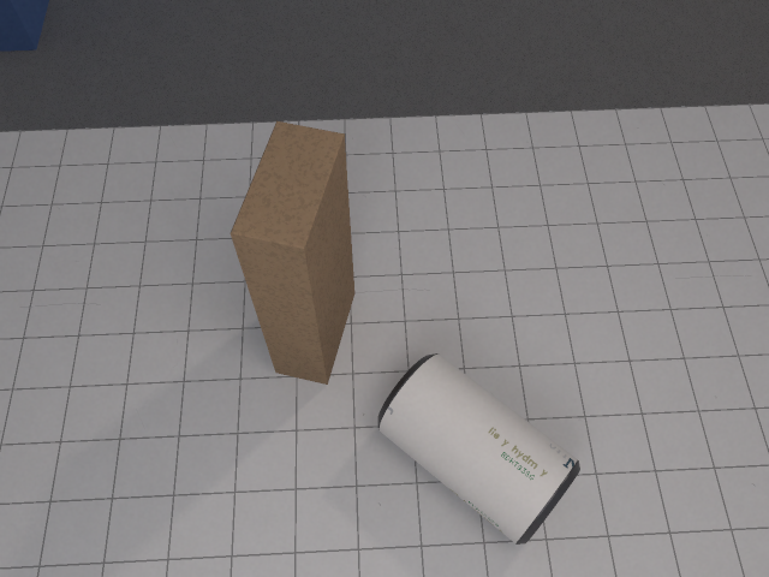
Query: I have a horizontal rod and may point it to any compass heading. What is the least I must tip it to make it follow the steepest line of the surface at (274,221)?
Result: About 0°
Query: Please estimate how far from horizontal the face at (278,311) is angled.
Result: About 90°
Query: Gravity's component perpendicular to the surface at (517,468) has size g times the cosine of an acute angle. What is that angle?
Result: About 10°
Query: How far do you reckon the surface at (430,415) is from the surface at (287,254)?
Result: About 148mm
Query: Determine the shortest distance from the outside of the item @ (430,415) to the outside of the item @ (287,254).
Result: About 53mm
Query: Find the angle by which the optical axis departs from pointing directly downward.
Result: About 29°
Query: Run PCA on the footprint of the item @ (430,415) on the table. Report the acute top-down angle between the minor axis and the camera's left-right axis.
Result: About 50°
